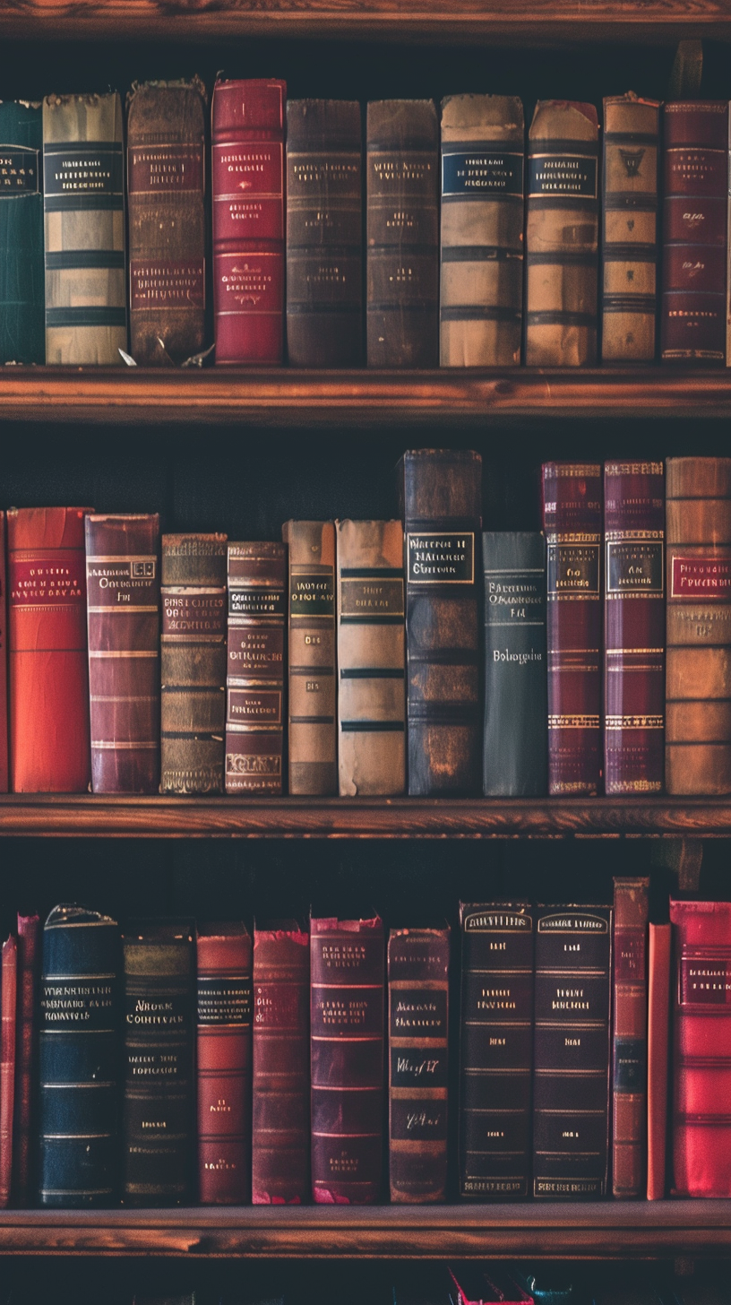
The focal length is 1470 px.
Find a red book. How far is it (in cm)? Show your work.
Position in the image: (248, 220)
Endpoints: (248, 81), (248, 360)
Size in the image = 360 − 81 = 279 px
True size ≈ 20.9 cm
Depth = focal length × true size ÷ size in the image = 1470 × 20.9 ÷ 279 = 110.1 cm
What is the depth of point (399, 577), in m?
1.122
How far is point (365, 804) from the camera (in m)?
1.107
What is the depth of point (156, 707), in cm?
112.8
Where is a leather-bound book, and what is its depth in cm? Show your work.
Position in the image: (442, 618)
Endpoints: (442, 449), (444, 791)
Size in the image = √((444 − 442)² + (791 − 449)²) = 342 px
True size ≈ 26.1 cm
Depth = focal length × true size ÷ size in the image = 1470 × 26.1 ÷ 342 = 112.2 cm
